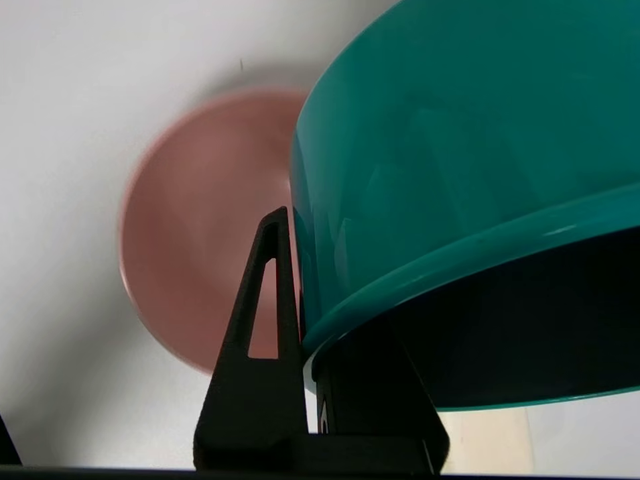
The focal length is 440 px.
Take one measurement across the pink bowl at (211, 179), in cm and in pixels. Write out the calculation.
Real size ≈ 13.1 cm
Opposite edges: (146, 326), (260, 89)
Size in the image = √((260 - 146)² + (326 - 89)²) = 263 px
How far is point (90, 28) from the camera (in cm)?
25.9
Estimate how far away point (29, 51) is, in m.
0.26
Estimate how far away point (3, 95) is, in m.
0.26
